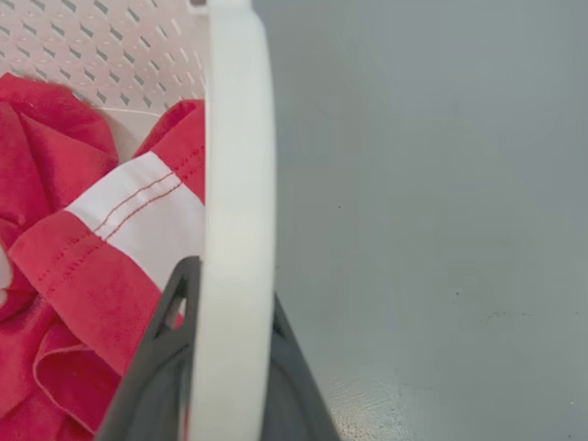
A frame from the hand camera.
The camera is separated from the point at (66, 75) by 19.4 centimeters.
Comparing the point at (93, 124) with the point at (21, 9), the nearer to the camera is the point at (21, 9).
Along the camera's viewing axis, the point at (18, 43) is 18.1 centimeters out.
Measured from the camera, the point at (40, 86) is 18.6 centimeters away.
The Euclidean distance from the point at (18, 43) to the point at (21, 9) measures 1.7 centimeters.
